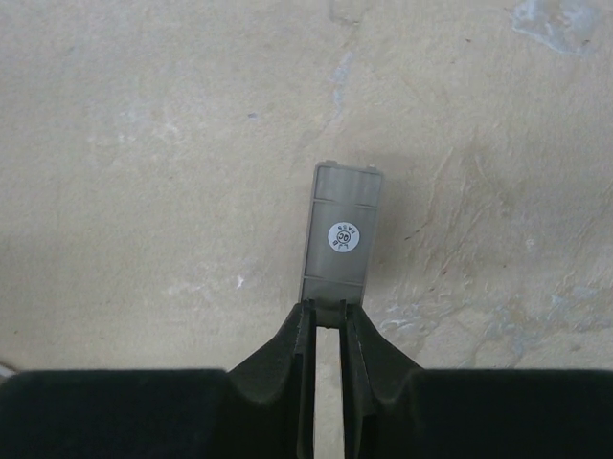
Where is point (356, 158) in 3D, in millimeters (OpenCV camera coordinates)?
(20, -28, 164)

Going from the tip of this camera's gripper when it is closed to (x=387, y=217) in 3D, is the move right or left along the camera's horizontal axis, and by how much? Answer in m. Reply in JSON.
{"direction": "right", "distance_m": 0.025}

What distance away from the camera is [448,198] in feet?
0.542

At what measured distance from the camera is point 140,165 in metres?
0.172

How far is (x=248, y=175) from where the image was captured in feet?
0.555

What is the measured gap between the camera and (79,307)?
0.191 metres

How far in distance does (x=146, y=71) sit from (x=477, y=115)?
128 mm

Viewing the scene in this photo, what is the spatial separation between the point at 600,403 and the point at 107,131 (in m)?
0.179

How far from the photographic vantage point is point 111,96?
0.165 metres

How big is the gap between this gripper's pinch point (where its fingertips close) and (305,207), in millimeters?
45

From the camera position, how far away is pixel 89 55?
0.162m

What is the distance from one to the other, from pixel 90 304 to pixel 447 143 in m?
0.168

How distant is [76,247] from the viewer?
0.184 metres

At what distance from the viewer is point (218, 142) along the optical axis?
0.547 ft

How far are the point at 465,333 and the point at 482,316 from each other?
11mm

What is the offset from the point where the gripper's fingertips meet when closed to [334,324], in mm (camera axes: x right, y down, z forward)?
(2, 6, 1)

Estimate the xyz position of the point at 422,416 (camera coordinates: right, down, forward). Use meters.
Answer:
(0.011, 0.018, 0.038)

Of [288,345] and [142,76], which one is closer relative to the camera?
[288,345]

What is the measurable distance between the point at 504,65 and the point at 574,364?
0.137 meters

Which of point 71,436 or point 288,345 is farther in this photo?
point 288,345

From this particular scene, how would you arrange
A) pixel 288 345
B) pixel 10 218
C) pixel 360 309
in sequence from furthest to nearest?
pixel 10 218 → pixel 360 309 → pixel 288 345

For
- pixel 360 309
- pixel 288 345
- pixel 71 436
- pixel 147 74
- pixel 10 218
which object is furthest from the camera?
pixel 10 218

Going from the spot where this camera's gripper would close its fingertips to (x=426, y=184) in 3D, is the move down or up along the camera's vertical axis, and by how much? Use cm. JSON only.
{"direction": "up", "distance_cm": 4.6}

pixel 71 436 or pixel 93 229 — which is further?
pixel 93 229

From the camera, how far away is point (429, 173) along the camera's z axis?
16.3cm

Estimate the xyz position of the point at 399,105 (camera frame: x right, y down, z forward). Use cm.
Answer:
(3.6, -4.7, 15.7)

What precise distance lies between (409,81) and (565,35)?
0.194 ft
